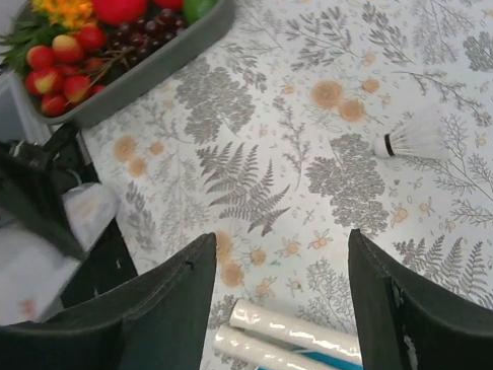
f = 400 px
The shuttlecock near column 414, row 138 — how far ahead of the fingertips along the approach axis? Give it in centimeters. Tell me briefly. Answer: It's 25.6 centimetres.
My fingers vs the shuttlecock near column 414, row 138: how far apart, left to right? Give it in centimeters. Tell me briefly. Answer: Best guess: 14.7 centimetres to the right.
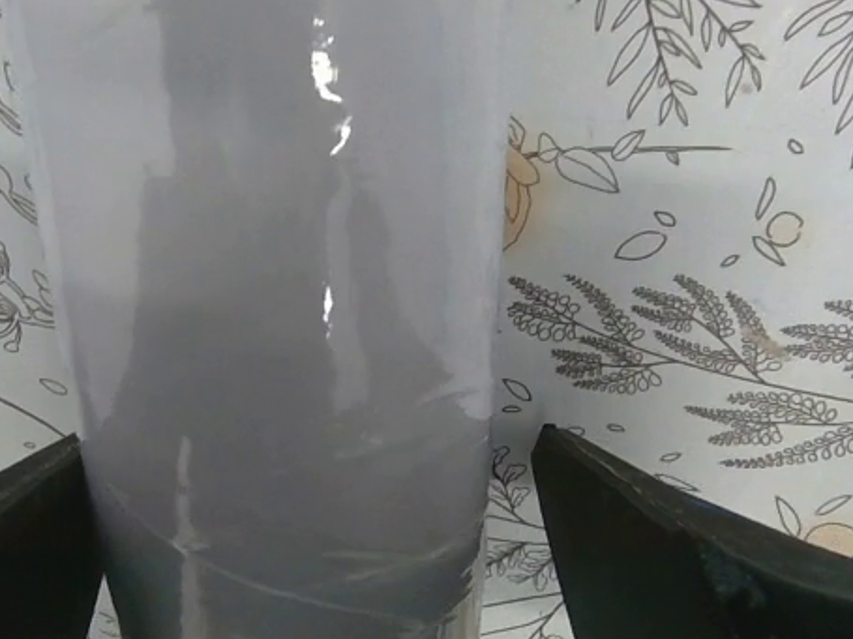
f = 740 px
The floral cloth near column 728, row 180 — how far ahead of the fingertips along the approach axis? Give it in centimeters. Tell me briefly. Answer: It's 2.2 centimetres.
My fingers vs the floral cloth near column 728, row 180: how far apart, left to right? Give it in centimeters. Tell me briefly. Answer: Best guess: 6.8 centimetres to the right.
